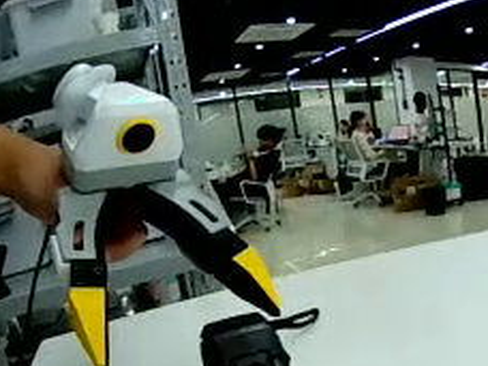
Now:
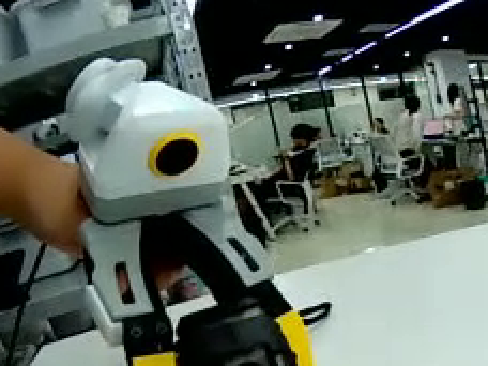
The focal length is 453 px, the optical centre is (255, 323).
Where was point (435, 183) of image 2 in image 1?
[398, 187]
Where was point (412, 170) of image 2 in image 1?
[375, 174]
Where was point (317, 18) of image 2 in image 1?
[290, 20]
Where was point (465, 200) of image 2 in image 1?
[426, 205]
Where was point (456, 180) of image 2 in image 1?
[419, 186]
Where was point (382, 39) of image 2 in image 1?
[352, 44]
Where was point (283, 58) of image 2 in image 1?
[253, 58]
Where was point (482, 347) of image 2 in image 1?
[439, 354]
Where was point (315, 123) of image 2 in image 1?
[281, 123]
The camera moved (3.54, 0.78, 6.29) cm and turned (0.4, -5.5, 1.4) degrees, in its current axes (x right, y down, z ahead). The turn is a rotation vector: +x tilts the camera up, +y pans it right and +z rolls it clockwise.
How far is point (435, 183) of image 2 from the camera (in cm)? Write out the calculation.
Same point in image 1: (398, 187)
Lens distortion: too large to triangulate
Depth ~ 440.3 cm
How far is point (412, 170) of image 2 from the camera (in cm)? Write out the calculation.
Same point in image 1: (375, 174)
Lens distortion: too large to triangulate
Depth ~ 491.7 cm
